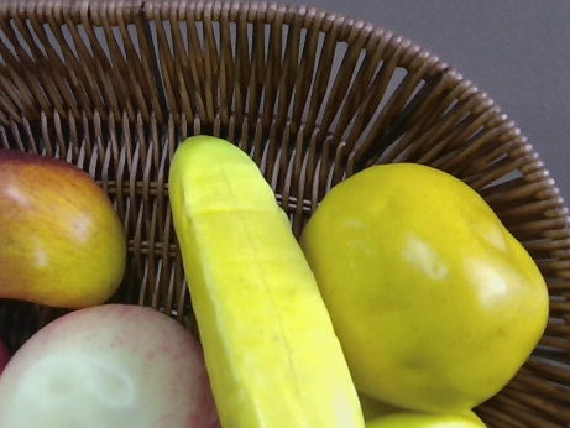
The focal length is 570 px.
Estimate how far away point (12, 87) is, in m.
0.24
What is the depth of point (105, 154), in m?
0.24
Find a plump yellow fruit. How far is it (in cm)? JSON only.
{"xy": [287, 401], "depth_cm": 13.9}
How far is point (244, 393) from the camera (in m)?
0.14
